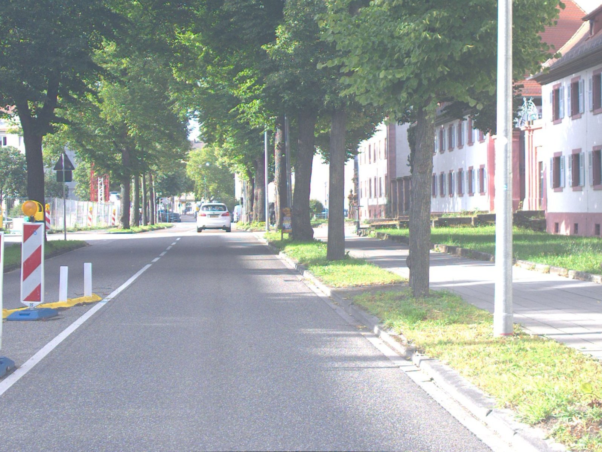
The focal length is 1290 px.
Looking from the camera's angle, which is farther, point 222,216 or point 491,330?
point 222,216

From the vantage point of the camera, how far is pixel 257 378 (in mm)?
11237

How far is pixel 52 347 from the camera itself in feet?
43.7

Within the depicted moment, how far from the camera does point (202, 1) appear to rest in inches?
1550

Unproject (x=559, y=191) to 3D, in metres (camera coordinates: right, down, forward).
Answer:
(11.74, -1.53, 58.68)

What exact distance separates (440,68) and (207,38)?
3252 centimetres

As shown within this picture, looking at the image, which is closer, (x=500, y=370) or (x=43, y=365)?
(x=500, y=370)

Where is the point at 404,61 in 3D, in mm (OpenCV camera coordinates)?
(1421, -2232, 17655)

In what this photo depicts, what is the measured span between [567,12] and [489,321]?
389 cm

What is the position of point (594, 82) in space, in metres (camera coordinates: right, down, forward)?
(12.00, -5.82, 52.79)

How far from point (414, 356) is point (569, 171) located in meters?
46.0

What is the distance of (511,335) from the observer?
13.2m

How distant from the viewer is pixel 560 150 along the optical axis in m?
58.5

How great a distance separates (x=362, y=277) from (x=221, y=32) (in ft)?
84.7

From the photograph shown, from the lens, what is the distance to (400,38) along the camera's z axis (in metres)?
17.5

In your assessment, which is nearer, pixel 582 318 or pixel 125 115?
pixel 582 318

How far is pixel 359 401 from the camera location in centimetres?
1005

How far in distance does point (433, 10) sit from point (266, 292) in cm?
645

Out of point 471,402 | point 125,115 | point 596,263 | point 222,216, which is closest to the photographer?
point 471,402

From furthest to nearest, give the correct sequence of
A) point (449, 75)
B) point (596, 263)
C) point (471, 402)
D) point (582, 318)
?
1. point (596, 263)
2. point (449, 75)
3. point (582, 318)
4. point (471, 402)

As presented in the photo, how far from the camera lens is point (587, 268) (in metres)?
22.4

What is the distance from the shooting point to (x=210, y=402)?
32.3ft

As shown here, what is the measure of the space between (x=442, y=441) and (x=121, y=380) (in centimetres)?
367
